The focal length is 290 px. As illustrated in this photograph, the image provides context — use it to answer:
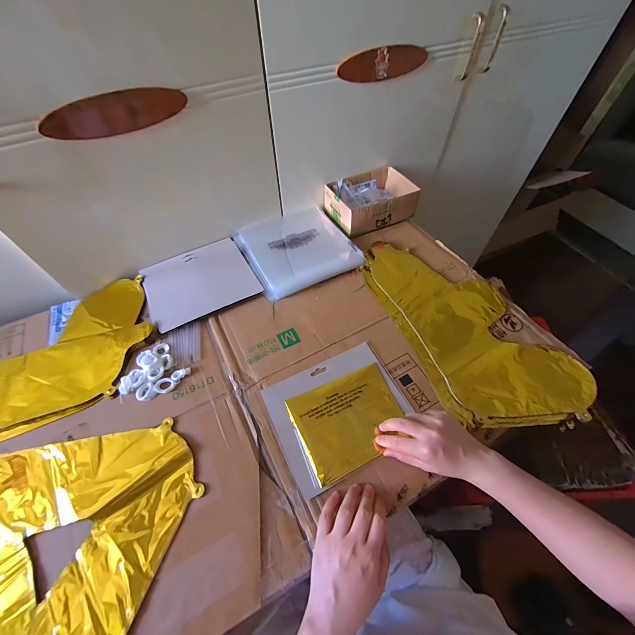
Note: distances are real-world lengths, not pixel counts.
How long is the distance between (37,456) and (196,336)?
0.861 ft

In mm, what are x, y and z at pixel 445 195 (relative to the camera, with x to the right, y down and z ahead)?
(578, -548, 1323)

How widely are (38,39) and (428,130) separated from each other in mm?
1168

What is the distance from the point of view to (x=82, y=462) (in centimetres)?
40.2

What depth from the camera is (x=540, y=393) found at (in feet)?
1.529

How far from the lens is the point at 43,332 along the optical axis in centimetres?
53.9

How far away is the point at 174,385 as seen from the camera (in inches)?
18.29

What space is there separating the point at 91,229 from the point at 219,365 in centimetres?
35.6

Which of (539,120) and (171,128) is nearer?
(171,128)

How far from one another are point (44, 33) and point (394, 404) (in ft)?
4.618

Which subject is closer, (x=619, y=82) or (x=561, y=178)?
(x=561, y=178)

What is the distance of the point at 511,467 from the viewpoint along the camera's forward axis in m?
0.359

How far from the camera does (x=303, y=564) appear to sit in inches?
13.67

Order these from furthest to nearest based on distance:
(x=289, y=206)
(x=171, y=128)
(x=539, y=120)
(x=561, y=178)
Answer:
(x=561, y=178)
(x=539, y=120)
(x=289, y=206)
(x=171, y=128)

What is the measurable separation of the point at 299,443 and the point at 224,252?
42.2cm

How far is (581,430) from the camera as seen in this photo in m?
0.671

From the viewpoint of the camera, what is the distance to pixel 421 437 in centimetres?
36.4

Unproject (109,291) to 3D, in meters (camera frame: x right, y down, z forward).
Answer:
(-0.416, -0.053, 0.585)

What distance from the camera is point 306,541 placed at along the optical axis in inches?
14.14

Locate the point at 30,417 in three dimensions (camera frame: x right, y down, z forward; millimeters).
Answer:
(-430, 150, 439)

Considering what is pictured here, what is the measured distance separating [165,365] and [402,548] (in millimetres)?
474

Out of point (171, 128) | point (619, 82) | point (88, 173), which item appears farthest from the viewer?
point (619, 82)
